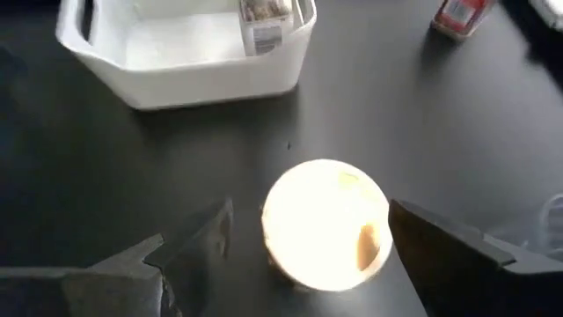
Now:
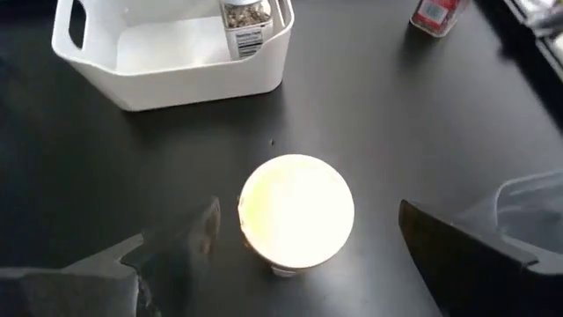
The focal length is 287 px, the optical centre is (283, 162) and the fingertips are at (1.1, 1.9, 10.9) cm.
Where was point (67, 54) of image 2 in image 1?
[75, 47]
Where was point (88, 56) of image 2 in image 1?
[97, 51]
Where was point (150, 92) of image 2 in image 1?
[161, 89]
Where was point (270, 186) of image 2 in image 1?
[292, 196]
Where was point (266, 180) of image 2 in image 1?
[287, 191]
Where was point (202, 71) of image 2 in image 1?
[216, 68]
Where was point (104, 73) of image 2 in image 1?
[113, 69]
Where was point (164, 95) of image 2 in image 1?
[175, 93]
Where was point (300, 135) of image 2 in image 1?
[317, 138]
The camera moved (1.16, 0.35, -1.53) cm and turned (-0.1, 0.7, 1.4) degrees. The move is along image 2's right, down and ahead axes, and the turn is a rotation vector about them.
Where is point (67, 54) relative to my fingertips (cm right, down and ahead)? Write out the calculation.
In image 1: (75, 47)
Lens distortion: small
Without the rotation = (75, 47) rotated by (0.1, -0.7, -1.4) degrees = (67, 51)
Parallax in y = 51 - 54 = -3 px, too small to triangulate
Estimated depth: about 23.0 cm
Right of the camera: about -17.6 cm
Down from the camera: about -8.8 cm
Offset = (right, down, depth) - fingertips = (-17.6, -8.8, 23.0) - (1.1, 1.9, 10.9) = (-18.7, -10.7, 12.1) cm
Between the fingers? no
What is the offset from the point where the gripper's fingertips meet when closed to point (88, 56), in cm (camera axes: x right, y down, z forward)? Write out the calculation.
In image 1: (97, 51)
Lens distortion: small
Without the rotation = (97, 51) rotated by (0.1, -0.7, -1.4) degrees = (89, 54)
Parallax in y = 54 - 56 = -2 px, too small to triangulate
Estimated depth: about 25.9 cm
Right of the camera: about -17.9 cm
Down from the camera: about -9.6 cm
Offset = (right, down, depth) - fingertips = (-17.9, -9.6, 25.9) - (1.1, 1.9, 10.9) = (-19.0, -11.5, 15.0) cm
Between the fingers? no
